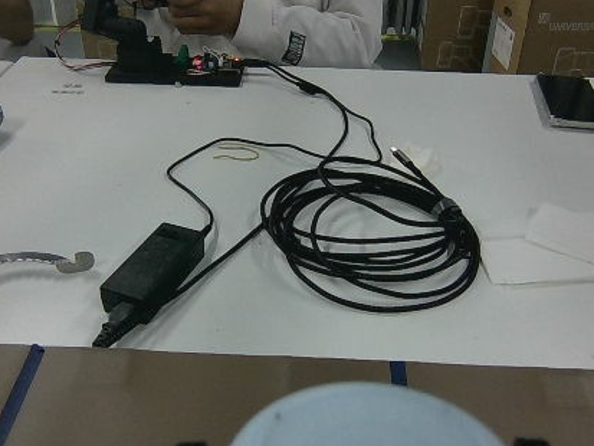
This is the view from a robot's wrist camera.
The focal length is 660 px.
the point at column 108, row 72 distance to camera = 0.99 metres
measured depth of the point at column 157, row 425 = 0.40 metres
the point at column 343, row 51 camera range = 1.25 metres
